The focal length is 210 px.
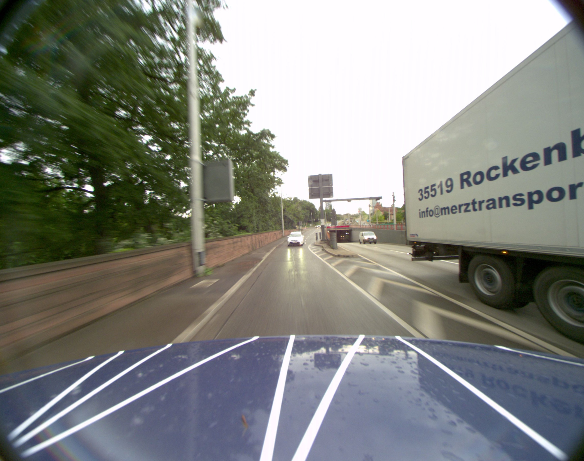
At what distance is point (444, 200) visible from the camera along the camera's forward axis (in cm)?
492

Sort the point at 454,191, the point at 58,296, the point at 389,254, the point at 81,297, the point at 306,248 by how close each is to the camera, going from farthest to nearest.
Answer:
the point at 306,248 → the point at 389,254 → the point at 454,191 → the point at 81,297 → the point at 58,296

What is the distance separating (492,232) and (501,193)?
704mm

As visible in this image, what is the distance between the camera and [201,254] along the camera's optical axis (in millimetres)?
7145

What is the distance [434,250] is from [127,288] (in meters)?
7.37

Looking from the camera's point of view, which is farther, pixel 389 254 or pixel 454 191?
pixel 389 254

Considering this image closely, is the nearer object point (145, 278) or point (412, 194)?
point (145, 278)

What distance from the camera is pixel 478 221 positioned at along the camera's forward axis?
13.0 feet

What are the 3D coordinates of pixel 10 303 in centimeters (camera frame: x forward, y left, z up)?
(254, 349, -87)

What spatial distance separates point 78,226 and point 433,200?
58.4 ft

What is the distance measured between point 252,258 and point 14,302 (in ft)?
34.5

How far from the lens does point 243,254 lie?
13.7 metres

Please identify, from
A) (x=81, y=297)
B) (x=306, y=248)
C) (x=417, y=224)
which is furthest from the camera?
(x=306, y=248)

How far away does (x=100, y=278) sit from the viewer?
3.71 meters

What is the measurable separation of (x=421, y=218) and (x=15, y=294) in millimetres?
8095

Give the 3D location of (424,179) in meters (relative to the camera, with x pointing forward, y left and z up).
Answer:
(5.72, -3.65, 1.49)

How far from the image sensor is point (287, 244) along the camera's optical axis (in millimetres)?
25909

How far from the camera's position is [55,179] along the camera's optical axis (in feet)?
57.0

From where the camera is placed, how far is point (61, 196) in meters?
21.7

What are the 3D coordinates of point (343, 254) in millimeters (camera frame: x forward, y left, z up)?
(12929, -3191, -1378)

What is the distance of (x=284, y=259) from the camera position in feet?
42.8

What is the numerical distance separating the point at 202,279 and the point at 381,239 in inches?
1315
